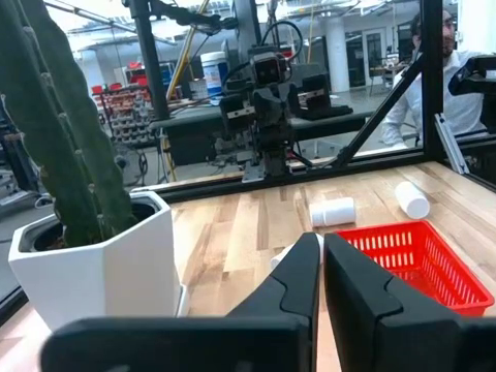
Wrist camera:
A card covers exactly one half of the image, right or left. Which half must it be if the cactus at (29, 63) is showing? Format: JSON
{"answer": "right"}
Seen from the wrist camera, if a straight sideways move brings the gripper against the cactus, which side of the cactus, right or left, gets touched? Format: JSON
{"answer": "right"}
After the wrist spins the camera 180 degrees about its viewing axis, where does the basket at (405, 247) appear, left or right? Format: JSON
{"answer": "left"}
